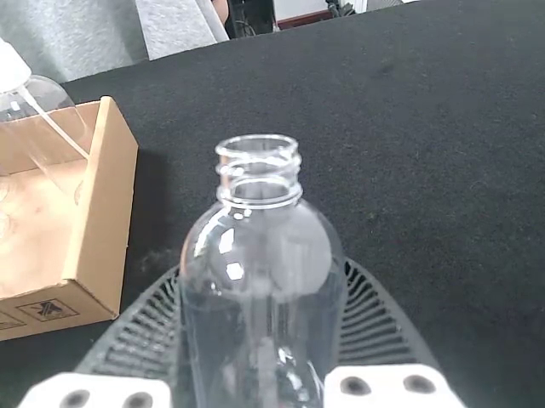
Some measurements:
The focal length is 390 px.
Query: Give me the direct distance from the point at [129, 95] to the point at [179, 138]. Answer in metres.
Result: About 0.083 metres
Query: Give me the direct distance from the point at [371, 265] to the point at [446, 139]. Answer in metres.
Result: About 0.104 metres
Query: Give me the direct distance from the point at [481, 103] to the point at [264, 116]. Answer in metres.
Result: About 0.153 metres
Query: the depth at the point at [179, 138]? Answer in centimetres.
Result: About 30.4 centimetres
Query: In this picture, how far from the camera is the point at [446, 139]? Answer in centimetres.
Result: About 25.5 centimetres
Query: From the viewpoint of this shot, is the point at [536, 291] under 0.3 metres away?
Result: Yes
